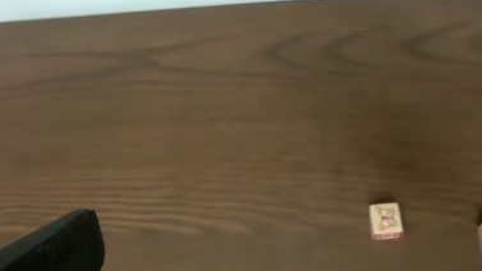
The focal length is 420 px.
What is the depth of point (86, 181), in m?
0.531
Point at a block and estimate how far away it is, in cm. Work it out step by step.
Pixel: (384, 212)
Edges: (384, 202), (388, 240)
Apparent size = sqrt((388 - 384)^2 + (240 - 202)^2) = 38 px
Real size ≈ 3.8 cm
Depth = focal length * real size / apparent size = 420 * 3.8 / 38 = 42.0 cm
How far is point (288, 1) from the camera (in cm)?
65.5
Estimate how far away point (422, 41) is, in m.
0.583
